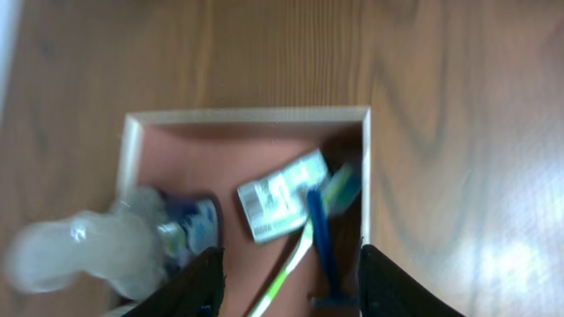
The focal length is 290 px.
Operator: How far away does the spot at (266, 117) sit from the point where this was shot? [centimeters] Roughly is fine. Number only.
Robot: 21
Operator: nearer the camera? the spot at (30, 277) or the spot at (315, 170)
Robot: spot at (30, 277)
Operator: Measure the spot at (315, 170) to the spot at (266, 117), straight line. [centimeters] Roughly is fine. Number only.
Robot: 7
Operator: What is the direct line distance between the spot at (246, 167) and the spot at (459, 249)? [centimeters] Roughly is fine. Number only.
Robot: 21
Operator: What depth would a depth sensor at the camera report for the spot at (246, 167)? [centimeters] Roughly is fine. Number only.
Robot: 30
Operator: Tell me how far into the scene the spot at (512, 117) sits, measured from the camera. [centimeters] Roughly is fine. Number only.
Robot: 25
